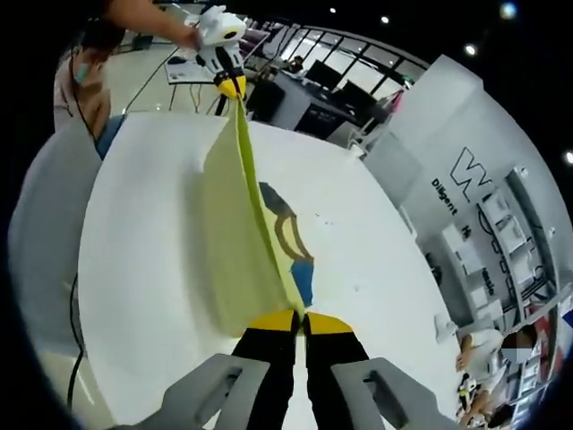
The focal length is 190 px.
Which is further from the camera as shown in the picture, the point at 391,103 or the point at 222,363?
the point at 391,103

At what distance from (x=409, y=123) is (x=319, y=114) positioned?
1217 millimetres

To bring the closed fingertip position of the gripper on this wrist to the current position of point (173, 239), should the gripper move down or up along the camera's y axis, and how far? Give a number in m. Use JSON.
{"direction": "up", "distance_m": 0.027}

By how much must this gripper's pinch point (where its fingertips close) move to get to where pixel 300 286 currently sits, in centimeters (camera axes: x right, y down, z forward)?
(-0.6, 6.9, 23.8)

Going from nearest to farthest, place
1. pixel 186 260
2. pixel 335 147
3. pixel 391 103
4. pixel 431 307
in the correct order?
pixel 186 260, pixel 431 307, pixel 335 147, pixel 391 103

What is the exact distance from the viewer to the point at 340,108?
6.731 feet

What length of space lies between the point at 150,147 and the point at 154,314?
41.3 centimetres

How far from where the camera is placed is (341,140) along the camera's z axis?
234.2 cm

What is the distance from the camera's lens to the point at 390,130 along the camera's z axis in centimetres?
211.5

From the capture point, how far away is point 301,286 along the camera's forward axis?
0.366m

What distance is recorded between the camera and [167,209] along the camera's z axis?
0.311 metres

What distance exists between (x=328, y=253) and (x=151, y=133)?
23.96 inches

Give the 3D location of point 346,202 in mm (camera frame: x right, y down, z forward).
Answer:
(171, -75, 654)

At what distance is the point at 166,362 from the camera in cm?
16.9

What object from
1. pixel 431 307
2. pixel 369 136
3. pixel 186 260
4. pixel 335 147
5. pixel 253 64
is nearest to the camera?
pixel 186 260

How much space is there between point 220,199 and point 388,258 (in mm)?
570

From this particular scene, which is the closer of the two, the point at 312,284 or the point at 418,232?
the point at 312,284

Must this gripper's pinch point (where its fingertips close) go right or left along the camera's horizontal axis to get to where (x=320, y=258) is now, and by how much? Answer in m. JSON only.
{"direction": "right", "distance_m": 0.044}

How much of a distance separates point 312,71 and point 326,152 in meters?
2.238

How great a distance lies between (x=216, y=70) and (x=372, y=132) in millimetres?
2612

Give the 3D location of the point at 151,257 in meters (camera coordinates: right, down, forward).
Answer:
(-0.246, 0.056, 0.247)

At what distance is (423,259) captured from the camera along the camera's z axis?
780 mm

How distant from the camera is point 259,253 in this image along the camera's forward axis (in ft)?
0.530

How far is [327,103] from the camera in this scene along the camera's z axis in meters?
1.893

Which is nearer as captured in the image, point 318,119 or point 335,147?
point 335,147

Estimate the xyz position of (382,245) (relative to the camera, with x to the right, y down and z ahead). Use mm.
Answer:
(302, 77, 624)

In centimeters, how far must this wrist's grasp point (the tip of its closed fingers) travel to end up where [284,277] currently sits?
2.8
